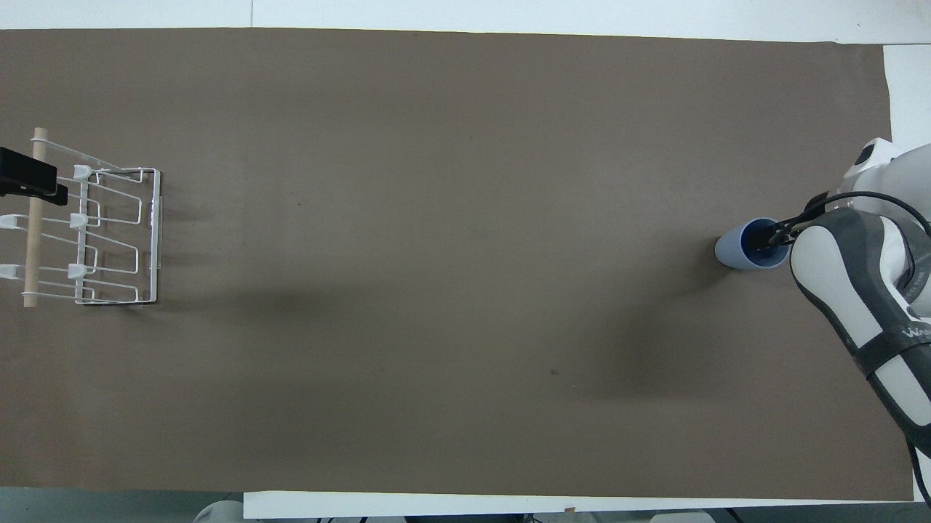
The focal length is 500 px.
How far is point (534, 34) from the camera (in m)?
0.885
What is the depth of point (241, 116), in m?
0.873
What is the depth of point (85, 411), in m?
0.814
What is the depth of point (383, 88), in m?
0.879
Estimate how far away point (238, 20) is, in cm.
88.7
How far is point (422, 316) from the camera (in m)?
0.843
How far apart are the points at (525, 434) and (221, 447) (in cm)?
50.2
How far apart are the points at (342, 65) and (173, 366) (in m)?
0.593
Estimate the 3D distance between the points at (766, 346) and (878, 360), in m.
0.444
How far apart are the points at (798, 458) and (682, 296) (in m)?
0.324
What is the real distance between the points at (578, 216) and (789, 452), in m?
0.526
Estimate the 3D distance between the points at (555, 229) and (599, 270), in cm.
10.4
